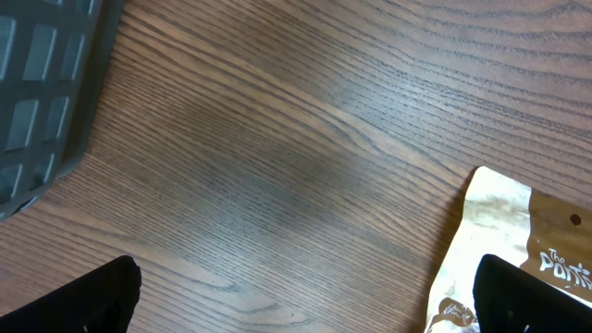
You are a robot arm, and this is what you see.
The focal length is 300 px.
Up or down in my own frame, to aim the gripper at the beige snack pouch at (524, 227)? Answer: Down
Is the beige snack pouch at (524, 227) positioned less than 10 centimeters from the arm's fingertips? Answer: No
